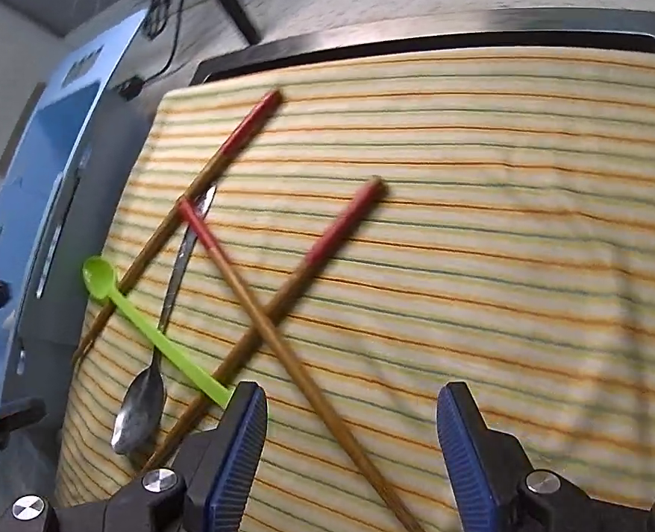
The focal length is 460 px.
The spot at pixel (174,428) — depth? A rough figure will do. 8 in
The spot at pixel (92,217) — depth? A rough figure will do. 11 in
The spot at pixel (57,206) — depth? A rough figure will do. 10 in
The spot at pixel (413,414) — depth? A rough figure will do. 6 in
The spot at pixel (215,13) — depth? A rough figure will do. 16 in
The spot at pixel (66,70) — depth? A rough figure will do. 14 in
